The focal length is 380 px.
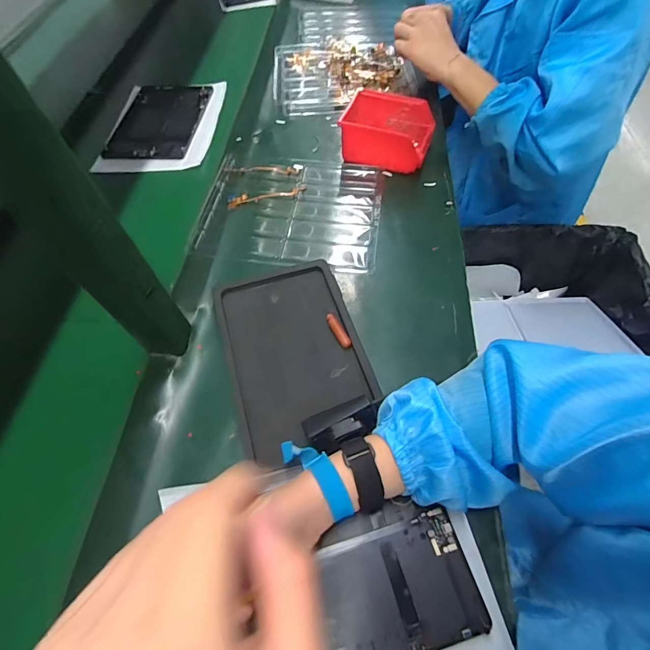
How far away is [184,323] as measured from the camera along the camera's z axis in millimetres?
460

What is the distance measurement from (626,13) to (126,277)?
2.127ft

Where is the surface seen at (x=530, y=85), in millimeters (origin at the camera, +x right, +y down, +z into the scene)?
(313, -365, 579)

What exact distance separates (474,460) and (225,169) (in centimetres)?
57.3

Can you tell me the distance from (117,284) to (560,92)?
59.9 centimetres

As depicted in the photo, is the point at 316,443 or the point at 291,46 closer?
the point at 316,443

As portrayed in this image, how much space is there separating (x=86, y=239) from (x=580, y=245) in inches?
33.47

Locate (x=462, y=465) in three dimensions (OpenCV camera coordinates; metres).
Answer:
(0.120, 0.123, 0.333)

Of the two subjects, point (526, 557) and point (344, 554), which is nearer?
point (344, 554)

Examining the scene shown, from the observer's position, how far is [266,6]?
3.251 ft

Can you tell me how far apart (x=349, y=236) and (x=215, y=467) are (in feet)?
1.182

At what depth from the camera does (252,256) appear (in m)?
0.548

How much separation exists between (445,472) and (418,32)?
0.677 m

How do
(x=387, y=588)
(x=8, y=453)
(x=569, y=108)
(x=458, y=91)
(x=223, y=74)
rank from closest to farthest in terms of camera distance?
(x=387, y=588) → (x=8, y=453) → (x=569, y=108) → (x=458, y=91) → (x=223, y=74)

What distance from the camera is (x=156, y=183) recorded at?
2.077 feet

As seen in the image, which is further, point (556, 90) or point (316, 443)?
point (556, 90)

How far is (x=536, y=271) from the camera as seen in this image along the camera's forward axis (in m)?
0.852

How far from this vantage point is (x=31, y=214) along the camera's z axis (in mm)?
269

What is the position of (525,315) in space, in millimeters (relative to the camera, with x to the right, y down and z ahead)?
(428, -21, 813)

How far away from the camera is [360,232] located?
56.7cm

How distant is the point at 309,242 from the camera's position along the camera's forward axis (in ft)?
1.858

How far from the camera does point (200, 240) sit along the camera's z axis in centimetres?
55.7

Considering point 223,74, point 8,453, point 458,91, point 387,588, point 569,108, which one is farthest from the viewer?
point 223,74
